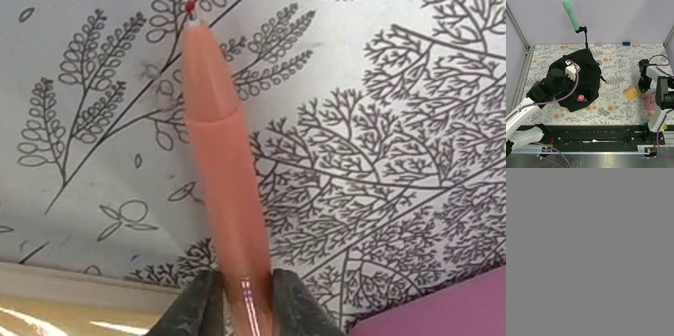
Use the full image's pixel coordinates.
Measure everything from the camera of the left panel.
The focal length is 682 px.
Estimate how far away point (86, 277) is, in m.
0.15
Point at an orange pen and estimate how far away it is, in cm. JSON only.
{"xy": [222, 129], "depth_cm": 12.4}
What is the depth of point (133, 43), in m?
0.12
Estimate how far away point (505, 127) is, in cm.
14.8
